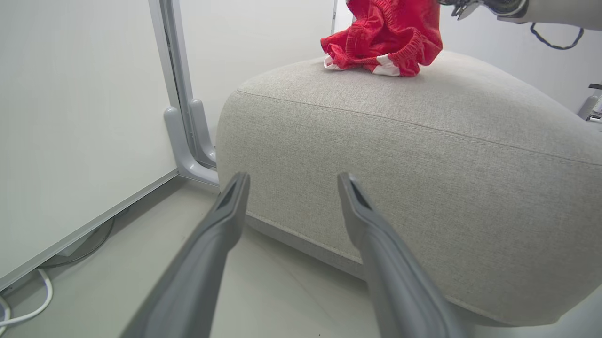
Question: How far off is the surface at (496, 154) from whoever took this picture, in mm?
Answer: 229

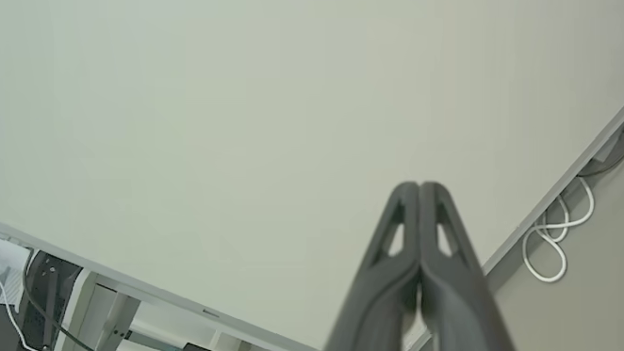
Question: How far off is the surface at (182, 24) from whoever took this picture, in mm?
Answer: 728

